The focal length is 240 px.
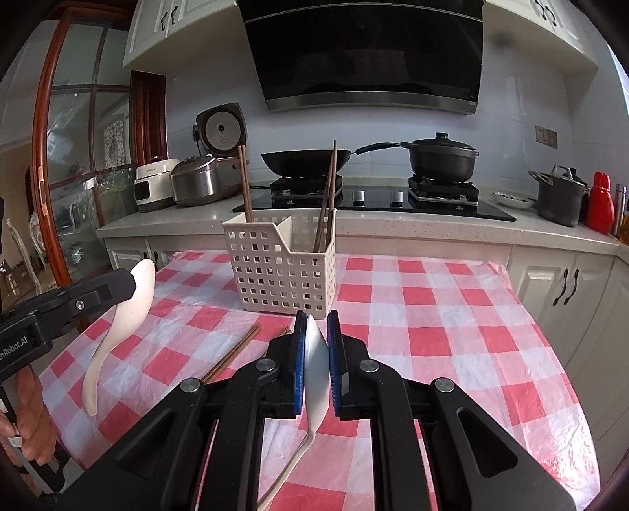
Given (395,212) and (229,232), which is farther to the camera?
(395,212)

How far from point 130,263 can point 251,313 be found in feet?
2.582

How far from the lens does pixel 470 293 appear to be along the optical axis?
374mm

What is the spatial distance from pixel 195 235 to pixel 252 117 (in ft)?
2.375

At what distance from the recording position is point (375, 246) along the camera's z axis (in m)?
0.539

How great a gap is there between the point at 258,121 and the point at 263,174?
27.0 cm

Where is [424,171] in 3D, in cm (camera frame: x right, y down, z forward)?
(33.5, -27.3, 66.0)

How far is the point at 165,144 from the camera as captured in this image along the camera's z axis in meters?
1.141

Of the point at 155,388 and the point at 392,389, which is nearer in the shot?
the point at 392,389

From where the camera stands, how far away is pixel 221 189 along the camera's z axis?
873 millimetres

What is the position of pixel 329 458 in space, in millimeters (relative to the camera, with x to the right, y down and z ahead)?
(12, 174, 160)

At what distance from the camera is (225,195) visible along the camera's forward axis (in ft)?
2.963

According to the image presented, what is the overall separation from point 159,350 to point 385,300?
0.364m

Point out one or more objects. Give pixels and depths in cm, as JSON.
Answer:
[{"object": "basket", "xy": [283, 267], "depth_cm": 32.4}, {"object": "metal spoon", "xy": [317, 362], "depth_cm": 9.9}, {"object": "bench", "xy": [433, 315], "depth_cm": 33.5}]

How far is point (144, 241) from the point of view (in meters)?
0.711

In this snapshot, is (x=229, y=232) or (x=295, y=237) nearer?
(x=229, y=232)

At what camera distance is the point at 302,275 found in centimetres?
32.4

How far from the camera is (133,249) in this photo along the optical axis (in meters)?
0.751
